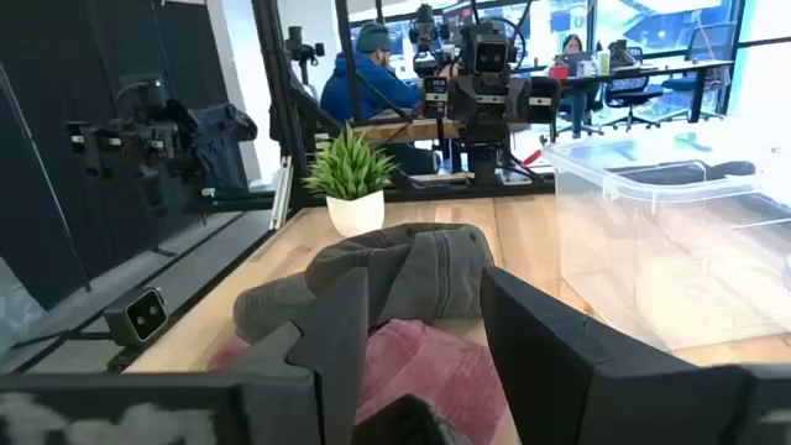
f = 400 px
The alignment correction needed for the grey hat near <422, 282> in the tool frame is 1 cm right and 13 cm down.
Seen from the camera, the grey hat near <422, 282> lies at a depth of 37 cm.
